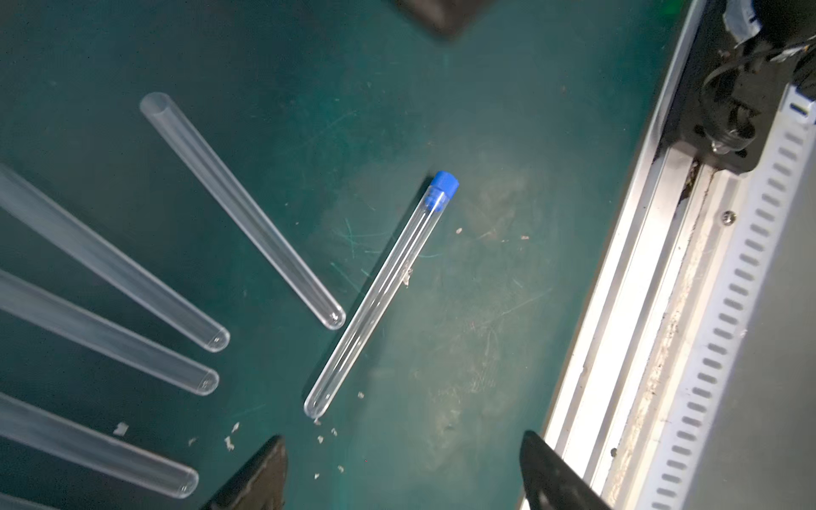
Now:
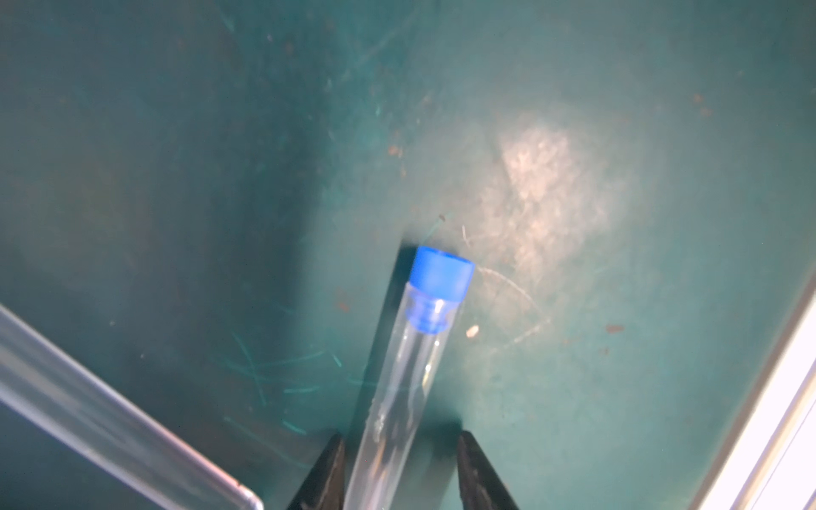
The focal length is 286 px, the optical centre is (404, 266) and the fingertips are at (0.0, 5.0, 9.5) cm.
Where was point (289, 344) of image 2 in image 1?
[371, 226]
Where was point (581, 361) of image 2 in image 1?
[510, 253]
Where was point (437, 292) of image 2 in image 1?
[442, 187]
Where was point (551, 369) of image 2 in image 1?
[496, 255]
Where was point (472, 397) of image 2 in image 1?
[457, 265]
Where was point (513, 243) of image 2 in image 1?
[478, 189]
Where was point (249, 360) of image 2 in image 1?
[350, 232]
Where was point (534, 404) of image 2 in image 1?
[488, 273]
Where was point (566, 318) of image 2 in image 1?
[502, 229]
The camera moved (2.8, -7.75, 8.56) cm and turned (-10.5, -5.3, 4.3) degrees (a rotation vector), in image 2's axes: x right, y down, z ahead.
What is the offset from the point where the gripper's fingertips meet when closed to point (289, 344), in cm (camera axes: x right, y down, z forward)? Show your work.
In image 1: (371, 226)
Lens distortion: small
Corrected for the turn = (371, 226) rotated by (10.5, 5.3, -4.3) degrees = (392, 173)
Parallax in y = 173 − 344 = -171 px
Pixels from centre = 173 − 266 = -93 px
Depth = (focal length × move down − pixels from centre × move ahead) / parallax = (286 × (-7.75) − (-93) × 8.56) / (-171) = (-2216.5 − (-796.08)) / (-171) = -1420.42 / (-171) = 8.3 cm
Right of the camera ≈ -3.3 cm
Down from the camera ≈ 2.1 cm
Offset = (right, down, depth) − fingertips = (-3.3, 2.1, 8.3) − (0.0, 5.0, 9.5) = (-3.3, -2.9, -1.2) cm
Between the fingers? no
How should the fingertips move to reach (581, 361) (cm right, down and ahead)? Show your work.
In image 1: (510, 253)
Lens distortion: small
Corrected for the turn = (510, 253) rotated by (10.5, 5.3, -4.3) degrees = (541, 188)
Parallax in y = 188 − 361 = -173 px
Pixels from centre = 188 − 266 = -78 px
Depth = (focal length × move down − pixels from centre × move ahead) / parallax = (286 × (-7.75) − (-78) × 8.56) / (-173) = (-2216.5 − (-667.68)) / (-173) = -1548.82 / (-173) = 9.0 cm
Right of the camera ≈ 5.6 cm
Down from the camera ≈ 2.8 cm
Offset = (right, down, depth) − fingertips = (5.6, 2.8, 9.0) − (0.0, 5.0, 9.5) = (5.6, -2.2, -0.5) cm
Between the fingers? no
